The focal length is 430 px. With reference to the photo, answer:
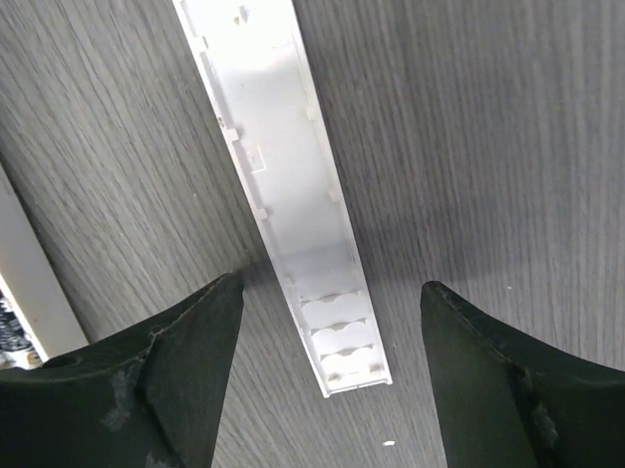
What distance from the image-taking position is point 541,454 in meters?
0.061

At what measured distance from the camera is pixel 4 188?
0.436ft

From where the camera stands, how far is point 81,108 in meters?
0.126

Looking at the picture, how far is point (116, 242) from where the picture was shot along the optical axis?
14.8 cm

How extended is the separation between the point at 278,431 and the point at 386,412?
4.9 centimetres

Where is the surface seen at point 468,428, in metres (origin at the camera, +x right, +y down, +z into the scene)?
(0.033, 0.042, 0.090)

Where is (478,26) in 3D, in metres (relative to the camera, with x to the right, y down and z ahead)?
(0.045, -0.056, 0.114)

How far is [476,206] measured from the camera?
140mm

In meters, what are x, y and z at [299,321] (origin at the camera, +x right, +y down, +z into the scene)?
(-0.005, 0.033, 0.162)

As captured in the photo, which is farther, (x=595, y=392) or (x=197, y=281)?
(x=197, y=281)

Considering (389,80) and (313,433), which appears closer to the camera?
(389,80)

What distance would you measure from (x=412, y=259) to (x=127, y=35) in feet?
0.359

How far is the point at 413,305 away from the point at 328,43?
3.76 inches

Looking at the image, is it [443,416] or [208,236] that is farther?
[208,236]

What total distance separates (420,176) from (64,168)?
11.0 cm

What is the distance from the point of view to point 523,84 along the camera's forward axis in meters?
0.121

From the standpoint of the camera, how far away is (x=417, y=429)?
195 millimetres

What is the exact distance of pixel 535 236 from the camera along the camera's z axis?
14.5 cm

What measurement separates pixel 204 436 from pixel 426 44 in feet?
0.391

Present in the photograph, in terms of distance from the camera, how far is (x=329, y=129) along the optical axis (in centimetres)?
12.8

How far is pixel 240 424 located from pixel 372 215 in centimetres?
11.7

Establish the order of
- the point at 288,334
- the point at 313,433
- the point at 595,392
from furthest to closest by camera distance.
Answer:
the point at 313,433 > the point at 288,334 > the point at 595,392

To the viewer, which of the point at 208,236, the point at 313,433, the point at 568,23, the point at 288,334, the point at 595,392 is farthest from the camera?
the point at 313,433
